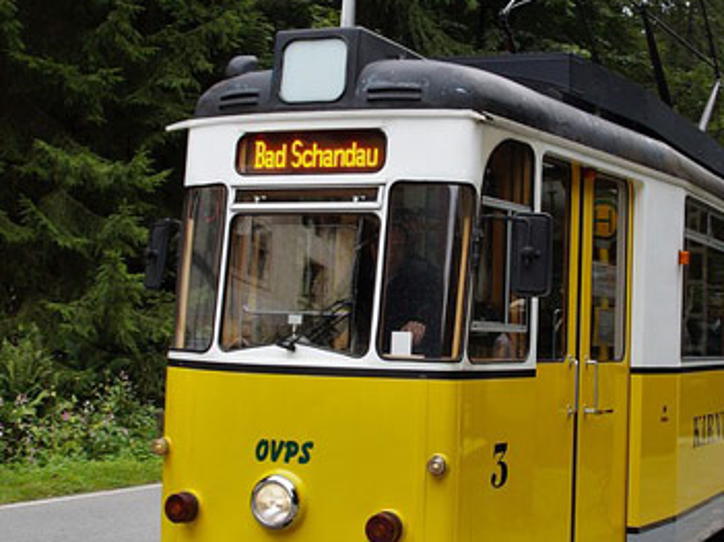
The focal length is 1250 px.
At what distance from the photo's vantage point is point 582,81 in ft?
26.5

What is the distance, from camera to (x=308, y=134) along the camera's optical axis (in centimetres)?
626

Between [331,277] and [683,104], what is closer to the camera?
[331,277]

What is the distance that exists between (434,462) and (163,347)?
12389 millimetres

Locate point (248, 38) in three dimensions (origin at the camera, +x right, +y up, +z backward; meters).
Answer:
(-1.70, 3.50, -18.81)

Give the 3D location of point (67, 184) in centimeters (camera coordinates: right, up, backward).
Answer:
(-403, 119, -1725)

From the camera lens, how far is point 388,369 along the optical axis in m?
5.92

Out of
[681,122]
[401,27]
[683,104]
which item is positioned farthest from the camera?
[683,104]

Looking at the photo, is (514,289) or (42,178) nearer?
(514,289)

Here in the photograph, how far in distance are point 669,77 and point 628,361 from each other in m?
26.6

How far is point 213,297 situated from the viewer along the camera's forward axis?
252 inches

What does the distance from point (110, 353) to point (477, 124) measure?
12382mm

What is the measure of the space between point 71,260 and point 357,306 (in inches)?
491

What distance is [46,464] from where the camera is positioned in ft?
49.4

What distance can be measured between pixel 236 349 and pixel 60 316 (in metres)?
11.4

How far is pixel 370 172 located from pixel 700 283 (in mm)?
3965

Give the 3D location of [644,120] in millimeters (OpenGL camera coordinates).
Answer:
(2015, 1073, -8872)

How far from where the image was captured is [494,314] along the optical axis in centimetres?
627

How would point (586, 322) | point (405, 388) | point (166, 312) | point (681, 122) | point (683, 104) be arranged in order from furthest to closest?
point (683, 104), point (166, 312), point (681, 122), point (586, 322), point (405, 388)

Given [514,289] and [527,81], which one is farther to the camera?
[527,81]

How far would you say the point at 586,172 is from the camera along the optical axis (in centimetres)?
738

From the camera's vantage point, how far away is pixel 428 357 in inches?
233

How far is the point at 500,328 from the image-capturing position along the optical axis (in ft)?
20.8
